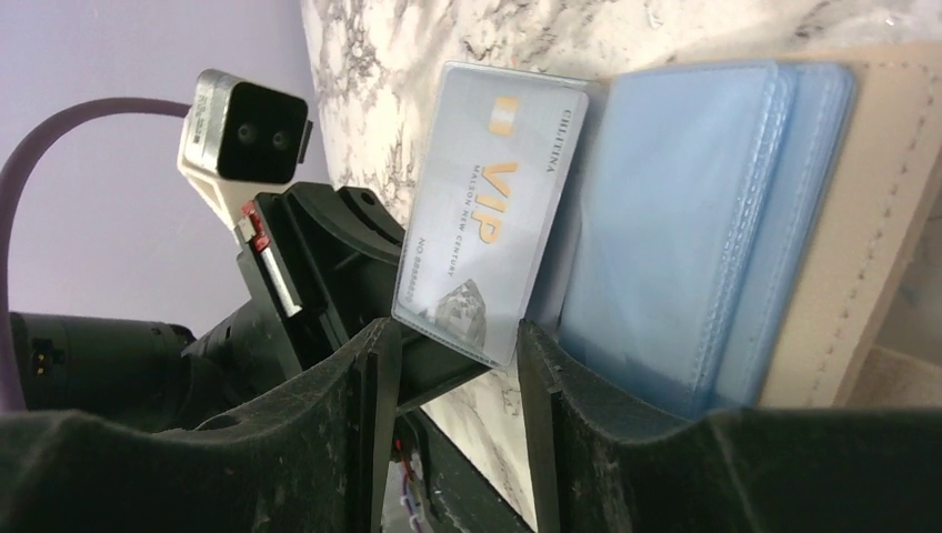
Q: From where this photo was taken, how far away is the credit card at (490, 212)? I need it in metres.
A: 0.150
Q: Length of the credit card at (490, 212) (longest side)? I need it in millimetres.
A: 90
